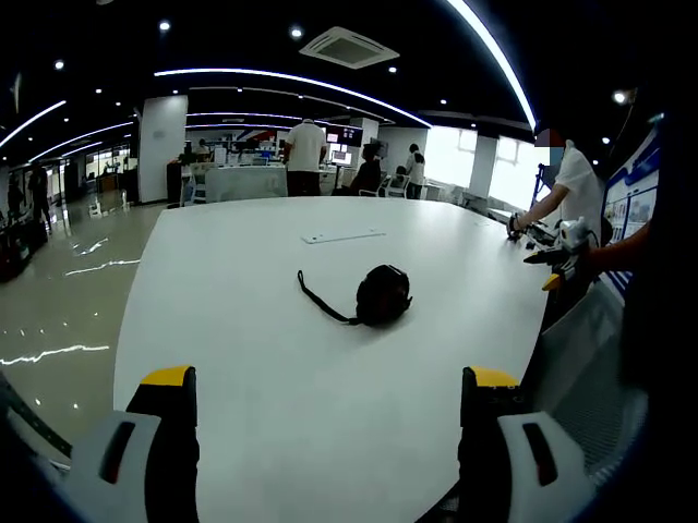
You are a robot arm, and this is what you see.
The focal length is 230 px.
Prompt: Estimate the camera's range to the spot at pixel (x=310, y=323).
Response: 35.7 centimetres

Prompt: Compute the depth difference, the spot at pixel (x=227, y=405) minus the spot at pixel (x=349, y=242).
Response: -49.8 centimetres

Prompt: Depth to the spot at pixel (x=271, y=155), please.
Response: 518.1 centimetres

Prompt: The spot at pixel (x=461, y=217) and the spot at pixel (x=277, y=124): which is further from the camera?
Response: the spot at pixel (x=277, y=124)

